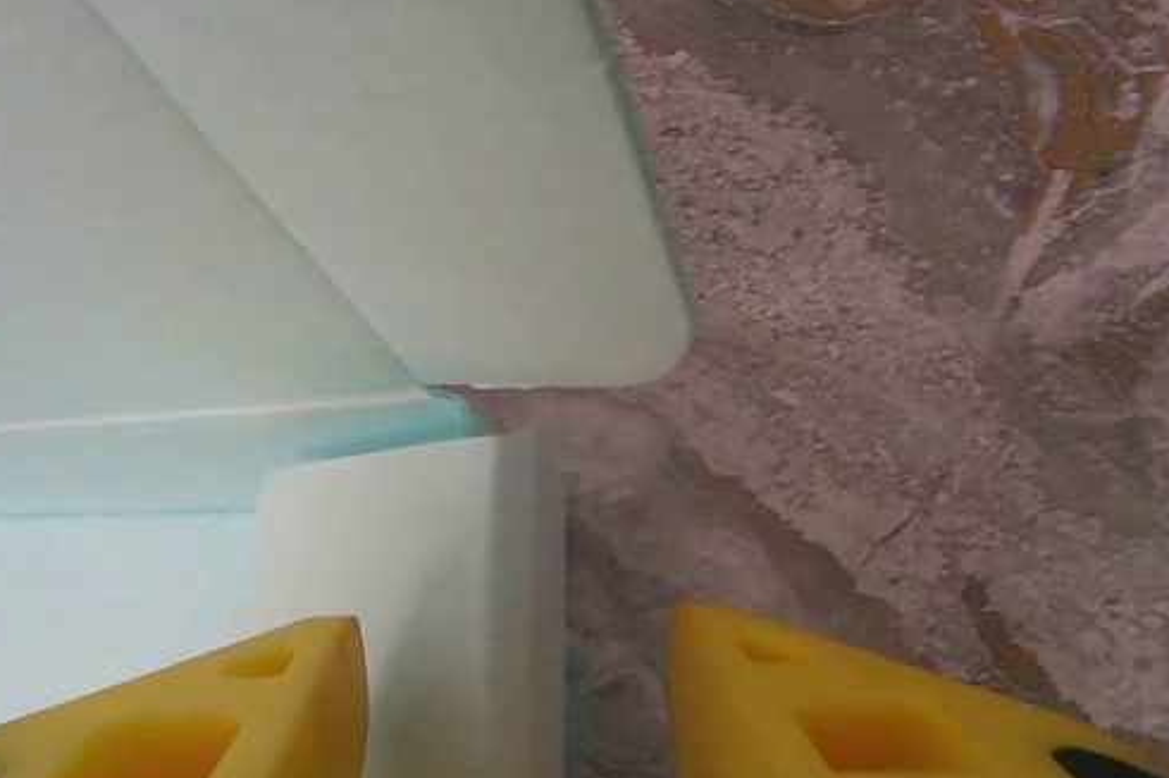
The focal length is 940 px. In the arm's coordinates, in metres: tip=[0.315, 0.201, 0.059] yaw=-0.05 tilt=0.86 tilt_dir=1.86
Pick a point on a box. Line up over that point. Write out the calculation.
Box: at (187, 134)
Where the gripper would land: (542, 655)
Offset right in the image ≈ -0.007 m
Offset up in the image ≈ 0.036 m
Image right, in the arm's axes = (cos(yaw), sin(yaw)) = (cos(-0.05), sin(-0.05)) = (0.999, -0.050)
Image up, in the arm's axes = (-sin(yaw), cos(yaw)) = (0.050, 0.999)
Move = offset right · image right + offset up · image up = -0.007 · (0.999, -0.050) + 0.036 · (0.050, 0.999) = (-0.005, 0.036) m
Goal = tip + move = (0.315, 0.201) + (-0.005, 0.036) = (0.310, 0.237) m
Distance to move = √((-0.005)² + 0.036²) = 0.036 m
Lined up before moving (within 0.02 m)? 0.036 ≥ 0.02, so no
